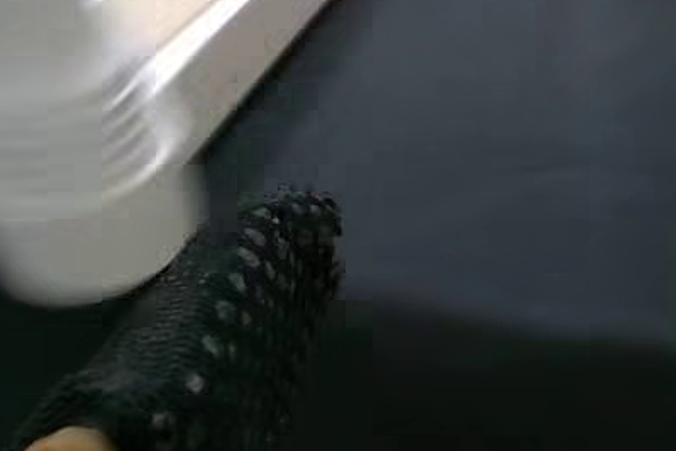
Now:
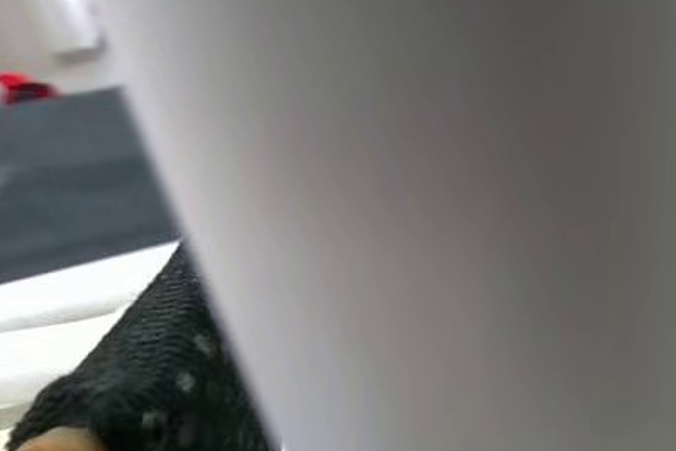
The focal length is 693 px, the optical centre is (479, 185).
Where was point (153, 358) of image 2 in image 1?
on the gripper
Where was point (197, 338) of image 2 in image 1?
on the gripper
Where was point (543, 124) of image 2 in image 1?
out of view
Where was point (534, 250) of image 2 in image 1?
out of view
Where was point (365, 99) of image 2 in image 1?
out of view
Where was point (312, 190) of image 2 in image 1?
out of view
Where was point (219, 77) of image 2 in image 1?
out of view
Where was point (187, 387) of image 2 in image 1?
on the gripper
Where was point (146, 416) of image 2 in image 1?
on the gripper
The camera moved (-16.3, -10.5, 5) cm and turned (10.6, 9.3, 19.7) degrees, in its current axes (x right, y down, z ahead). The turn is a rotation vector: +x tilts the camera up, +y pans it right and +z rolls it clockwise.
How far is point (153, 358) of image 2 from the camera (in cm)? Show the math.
Same point in image 1: it moves with the camera, so can't triangulate
Depth ≈ 6.1 cm
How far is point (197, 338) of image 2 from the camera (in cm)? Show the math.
Same point in image 1: it moves with the camera, so can't triangulate
Depth ≈ 6.4 cm
